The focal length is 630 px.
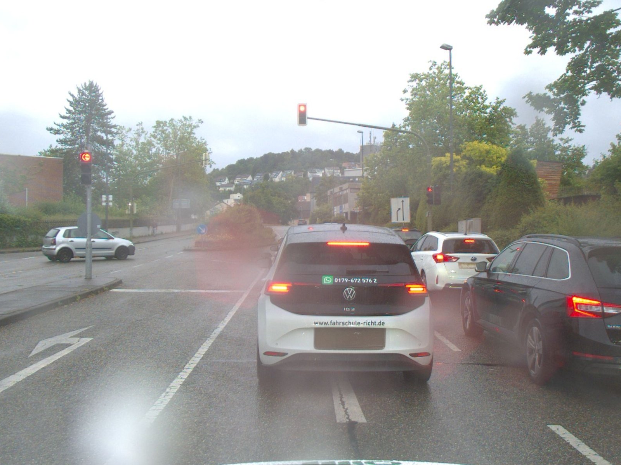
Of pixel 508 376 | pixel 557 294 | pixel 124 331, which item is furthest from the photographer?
pixel 124 331

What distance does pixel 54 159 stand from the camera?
7867 cm

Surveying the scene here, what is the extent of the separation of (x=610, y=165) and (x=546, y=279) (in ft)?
64.9

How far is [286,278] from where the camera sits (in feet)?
19.4

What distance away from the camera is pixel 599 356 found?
5.49 m

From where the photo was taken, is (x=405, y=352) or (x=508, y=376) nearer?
(x=405, y=352)

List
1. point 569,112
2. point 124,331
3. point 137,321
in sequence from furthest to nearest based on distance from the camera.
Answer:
point 569,112, point 137,321, point 124,331

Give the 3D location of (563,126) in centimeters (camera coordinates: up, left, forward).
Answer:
(253, -634, 1560)

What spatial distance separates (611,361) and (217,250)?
30.6 meters

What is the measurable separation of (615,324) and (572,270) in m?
0.58

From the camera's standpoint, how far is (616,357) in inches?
213

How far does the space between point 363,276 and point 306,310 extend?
2.00ft

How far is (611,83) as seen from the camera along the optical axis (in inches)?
594

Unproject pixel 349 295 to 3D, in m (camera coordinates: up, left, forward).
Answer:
(-0.55, -0.35, 5.73)

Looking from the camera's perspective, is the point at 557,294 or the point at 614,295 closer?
the point at 614,295

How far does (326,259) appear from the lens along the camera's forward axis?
582 centimetres

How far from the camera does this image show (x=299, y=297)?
5.86 meters

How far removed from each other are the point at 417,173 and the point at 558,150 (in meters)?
41.4

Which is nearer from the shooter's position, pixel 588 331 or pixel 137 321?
pixel 588 331

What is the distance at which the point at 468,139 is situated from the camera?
52.7 metres

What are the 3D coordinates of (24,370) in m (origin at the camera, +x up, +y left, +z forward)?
(-1.41, 3.05, 6.74)

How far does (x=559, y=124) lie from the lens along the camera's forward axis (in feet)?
50.7

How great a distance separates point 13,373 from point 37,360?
1.99ft
